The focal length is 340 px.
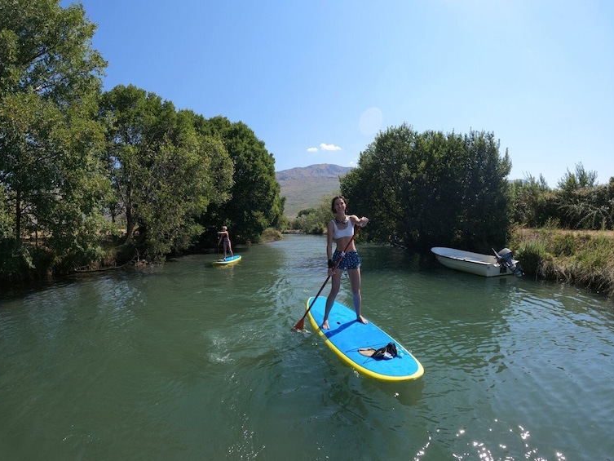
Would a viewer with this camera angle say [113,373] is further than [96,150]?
No

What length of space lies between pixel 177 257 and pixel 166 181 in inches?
290

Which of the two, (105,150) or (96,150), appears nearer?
(96,150)

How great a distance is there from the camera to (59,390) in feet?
18.7

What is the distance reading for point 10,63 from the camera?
1217cm

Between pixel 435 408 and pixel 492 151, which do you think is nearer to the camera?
pixel 435 408

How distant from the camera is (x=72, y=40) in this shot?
1404cm

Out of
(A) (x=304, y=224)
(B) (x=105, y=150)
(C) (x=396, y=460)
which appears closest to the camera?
(C) (x=396, y=460)

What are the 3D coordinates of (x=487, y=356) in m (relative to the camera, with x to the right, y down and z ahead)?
(3.67, 2.57, 6.89)

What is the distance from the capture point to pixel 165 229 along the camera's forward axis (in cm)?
2054

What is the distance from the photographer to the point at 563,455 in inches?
160

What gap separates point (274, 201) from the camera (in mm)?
38603

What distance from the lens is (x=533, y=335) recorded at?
26.5 feet

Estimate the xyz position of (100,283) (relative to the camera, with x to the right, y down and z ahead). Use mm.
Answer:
(-9040, 2320, 14860)

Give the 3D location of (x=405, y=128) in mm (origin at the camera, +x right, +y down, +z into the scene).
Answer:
(6909, -7138, 23668)

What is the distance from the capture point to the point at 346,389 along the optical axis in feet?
18.2

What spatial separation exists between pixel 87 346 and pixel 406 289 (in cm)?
1047

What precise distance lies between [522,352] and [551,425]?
2758 mm

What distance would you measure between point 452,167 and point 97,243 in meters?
20.4

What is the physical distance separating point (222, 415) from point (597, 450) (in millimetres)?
4870

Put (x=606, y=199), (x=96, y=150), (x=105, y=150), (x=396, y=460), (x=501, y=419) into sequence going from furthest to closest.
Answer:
(x=606, y=199)
(x=105, y=150)
(x=96, y=150)
(x=501, y=419)
(x=396, y=460)

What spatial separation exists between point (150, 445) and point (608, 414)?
252 inches

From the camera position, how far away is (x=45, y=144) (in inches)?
463
